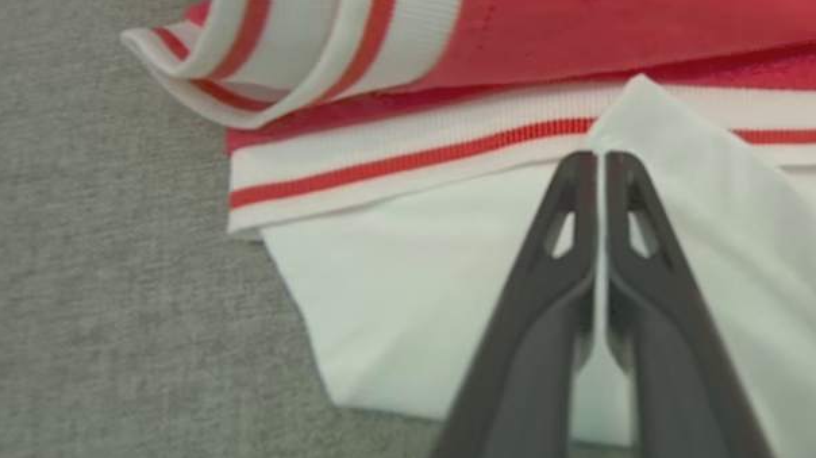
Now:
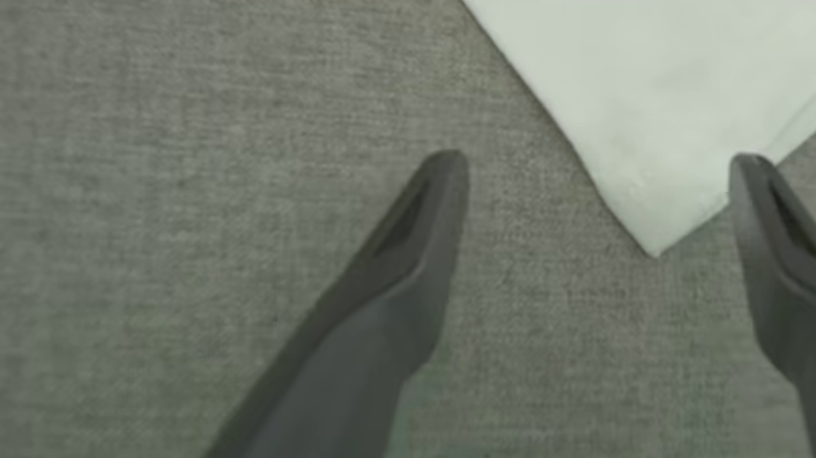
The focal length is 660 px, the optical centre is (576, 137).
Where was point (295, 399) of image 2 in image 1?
on the gripper
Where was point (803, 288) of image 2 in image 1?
on the gripper
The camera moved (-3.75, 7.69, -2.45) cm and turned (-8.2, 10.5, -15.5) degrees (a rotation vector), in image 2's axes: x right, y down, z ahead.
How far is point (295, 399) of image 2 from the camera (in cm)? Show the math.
Match in image 1: it moves with the camera, so can't triangulate
Depth ≈ 6.6 cm
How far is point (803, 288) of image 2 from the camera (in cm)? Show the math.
Match in image 1: it moves with the camera, so can't triangulate
Depth ≈ 7.9 cm
